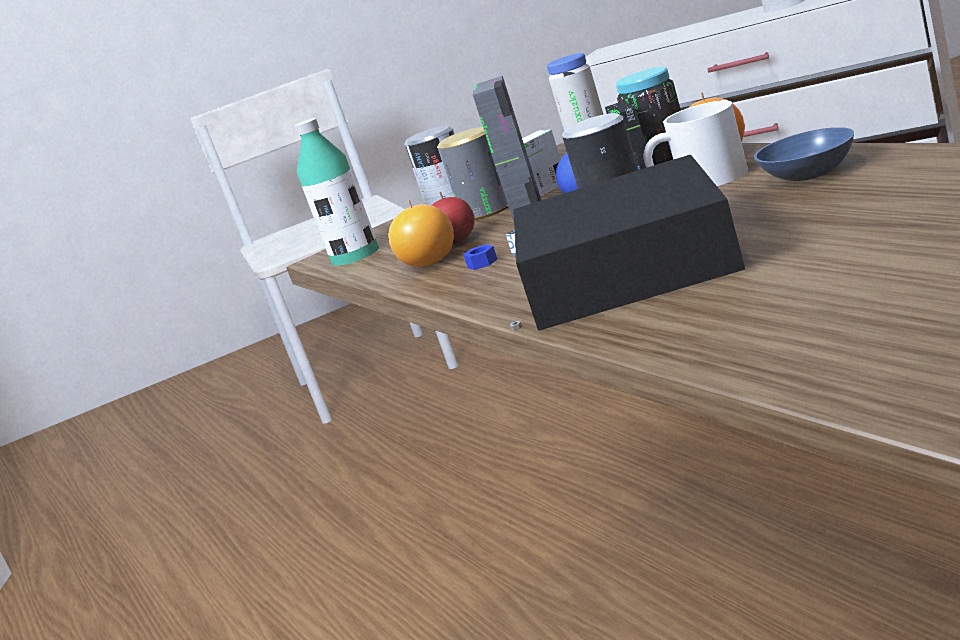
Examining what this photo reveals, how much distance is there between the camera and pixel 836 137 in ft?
4.095

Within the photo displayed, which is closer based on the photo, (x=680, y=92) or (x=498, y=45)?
(x=680, y=92)

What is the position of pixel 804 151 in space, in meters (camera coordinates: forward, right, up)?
(1.271, 0.367, 0.190)

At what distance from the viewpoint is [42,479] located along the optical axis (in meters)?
3.367

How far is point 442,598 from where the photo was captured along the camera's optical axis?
2.057m

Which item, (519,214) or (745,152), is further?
(745,152)

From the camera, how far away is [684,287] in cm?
103.3

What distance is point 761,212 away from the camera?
116.5cm

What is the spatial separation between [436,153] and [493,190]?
140 millimetres

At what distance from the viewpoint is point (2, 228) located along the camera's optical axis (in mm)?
3666

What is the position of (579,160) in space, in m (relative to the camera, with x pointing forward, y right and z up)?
(1.300, 0.115, 0.184)

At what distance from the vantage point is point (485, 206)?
1.512 meters

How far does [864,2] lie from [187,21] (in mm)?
2266

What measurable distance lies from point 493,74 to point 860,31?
1905mm

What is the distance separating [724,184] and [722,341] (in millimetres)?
455

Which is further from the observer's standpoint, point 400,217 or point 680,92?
point 680,92

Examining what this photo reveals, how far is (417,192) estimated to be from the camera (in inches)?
160.05

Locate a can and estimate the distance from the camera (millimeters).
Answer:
[473,172], 1496 millimeters

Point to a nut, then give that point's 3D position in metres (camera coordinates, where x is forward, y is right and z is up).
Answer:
[480,257], at (1.298, 0.001, 0.072)
